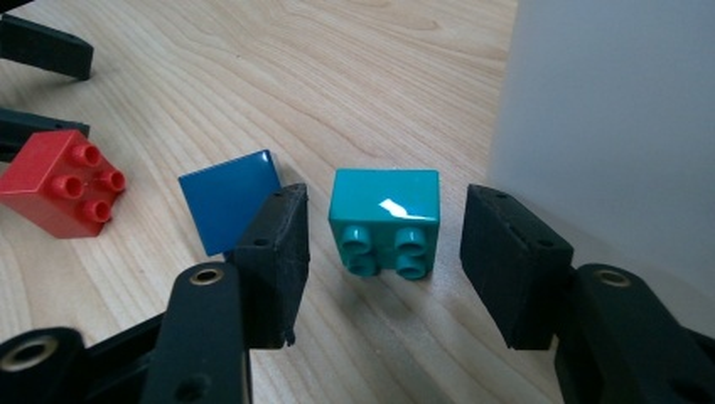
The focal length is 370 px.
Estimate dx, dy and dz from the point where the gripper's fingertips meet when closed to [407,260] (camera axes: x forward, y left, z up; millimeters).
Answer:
(2, -7, -12)

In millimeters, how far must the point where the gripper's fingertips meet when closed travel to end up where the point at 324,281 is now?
33

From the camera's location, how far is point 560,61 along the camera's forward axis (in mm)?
69

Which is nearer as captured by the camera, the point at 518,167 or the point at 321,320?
the point at 518,167

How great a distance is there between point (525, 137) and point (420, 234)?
37 mm

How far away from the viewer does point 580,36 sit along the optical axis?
6.2cm

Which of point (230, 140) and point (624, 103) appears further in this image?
point (230, 140)

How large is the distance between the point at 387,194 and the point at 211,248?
0.207 ft

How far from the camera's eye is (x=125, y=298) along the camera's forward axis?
5.24 inches

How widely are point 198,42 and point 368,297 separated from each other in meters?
0.204

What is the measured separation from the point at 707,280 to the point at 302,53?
0.202 m

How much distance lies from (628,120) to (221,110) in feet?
0.579

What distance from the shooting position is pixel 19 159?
5.37 inches

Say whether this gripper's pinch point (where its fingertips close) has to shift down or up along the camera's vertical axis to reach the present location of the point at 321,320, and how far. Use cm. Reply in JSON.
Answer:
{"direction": "down", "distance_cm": 3.2}

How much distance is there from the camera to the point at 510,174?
8.6 centimetres

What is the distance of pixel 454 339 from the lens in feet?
0.366

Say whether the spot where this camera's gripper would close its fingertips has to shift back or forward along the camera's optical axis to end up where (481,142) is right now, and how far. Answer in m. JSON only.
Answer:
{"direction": "forward", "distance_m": 0.044}

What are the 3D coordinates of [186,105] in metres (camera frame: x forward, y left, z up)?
(0.197, 0.092, 0.052)

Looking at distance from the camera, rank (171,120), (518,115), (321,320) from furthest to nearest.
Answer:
(171,120) > (321,320) > (518,115)

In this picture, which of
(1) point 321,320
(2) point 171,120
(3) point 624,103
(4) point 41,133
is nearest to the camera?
(3) point 624,103

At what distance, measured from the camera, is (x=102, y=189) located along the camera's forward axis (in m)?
0.154

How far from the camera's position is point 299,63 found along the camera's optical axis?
0.679 ft

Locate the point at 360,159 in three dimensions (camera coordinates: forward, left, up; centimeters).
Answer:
(15.9, -0.1, 1.9)

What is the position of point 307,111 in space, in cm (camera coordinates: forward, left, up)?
(18.2, 2.4, 4.5)

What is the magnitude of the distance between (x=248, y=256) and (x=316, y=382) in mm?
57

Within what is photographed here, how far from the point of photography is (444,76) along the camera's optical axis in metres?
0.185

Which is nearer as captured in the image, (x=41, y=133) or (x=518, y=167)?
(x=518, y=167)
